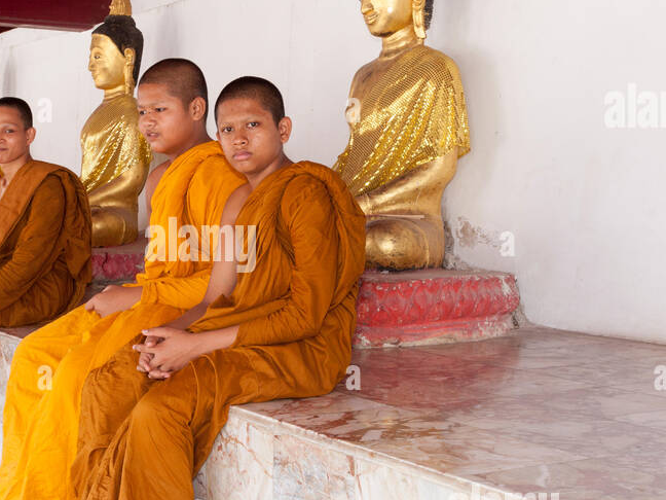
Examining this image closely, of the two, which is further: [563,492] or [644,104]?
[644,104]

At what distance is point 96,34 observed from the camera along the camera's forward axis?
5.60 meters

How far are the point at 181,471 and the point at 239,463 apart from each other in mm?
157

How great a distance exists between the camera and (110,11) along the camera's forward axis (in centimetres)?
590

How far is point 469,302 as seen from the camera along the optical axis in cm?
373

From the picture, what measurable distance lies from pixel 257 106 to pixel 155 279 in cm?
51

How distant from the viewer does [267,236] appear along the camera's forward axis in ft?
8.34

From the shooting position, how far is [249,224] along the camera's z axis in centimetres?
257

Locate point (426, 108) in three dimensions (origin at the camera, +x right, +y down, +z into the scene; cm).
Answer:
(31, -48, 396)

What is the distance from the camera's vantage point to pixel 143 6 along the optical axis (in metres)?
6.42

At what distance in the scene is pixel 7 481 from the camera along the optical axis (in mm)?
2696

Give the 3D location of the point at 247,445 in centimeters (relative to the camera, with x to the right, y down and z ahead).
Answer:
(-18, 41, 236)

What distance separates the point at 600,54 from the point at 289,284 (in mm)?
1718

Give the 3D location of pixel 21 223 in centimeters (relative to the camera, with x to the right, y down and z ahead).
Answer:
(-100, -9, 359)

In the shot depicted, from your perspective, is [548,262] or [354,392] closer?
[354,392]

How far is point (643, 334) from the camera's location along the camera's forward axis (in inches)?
146

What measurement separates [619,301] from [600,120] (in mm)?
585

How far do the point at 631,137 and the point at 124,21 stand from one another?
9.33 ft

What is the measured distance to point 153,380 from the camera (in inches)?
95.8

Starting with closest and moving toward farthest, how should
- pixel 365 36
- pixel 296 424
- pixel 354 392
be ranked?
1. pixel 296 424
2. pixel 354 392
3. pixel 365 36

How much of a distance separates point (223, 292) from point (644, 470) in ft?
3.44

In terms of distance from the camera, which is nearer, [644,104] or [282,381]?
[282,381]

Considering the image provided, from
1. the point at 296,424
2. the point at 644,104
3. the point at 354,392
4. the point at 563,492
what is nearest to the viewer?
the point at 563,492
